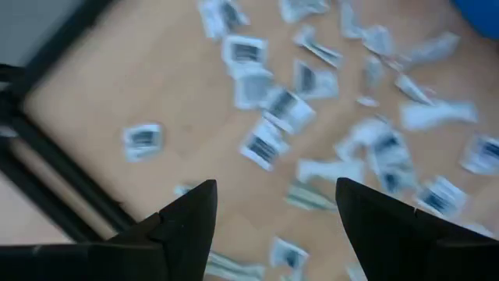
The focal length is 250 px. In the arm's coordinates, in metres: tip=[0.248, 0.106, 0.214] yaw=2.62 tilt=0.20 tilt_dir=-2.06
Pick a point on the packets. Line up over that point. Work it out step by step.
Packets: at (268, 117)
Going straight down, the gripper lands at: (261, 132)
Gap right in the picture ≈ 0.010 m
Gap up in the picture ≈ 0.019 m
Picture right, in the arm's axes = (cos(yaw), sin(yaw)) = (cos(2.62), sin(2.62)) = (-0.867, 0.498)
Picture up, in the arm's axes = (-sin(yaw), cos(yaw)) = (-0.498, -0.867)
Move = gap right × picture right + gap up × picture up = 0.010 × (-0.867, 0.498) + 0.019 × (-0.498, -0.867) = (-0.018, -0.011) m
Target = tip + move = (0.248, 0.106) + (-0.018, -0.011) = (0.230, 0.095) m
Length of the move = √((-0.018)² + (-0.011)²) = 0.021 m
Lined up before the move (within 0.02 m)? 0.021 ≥ 0.02, so no
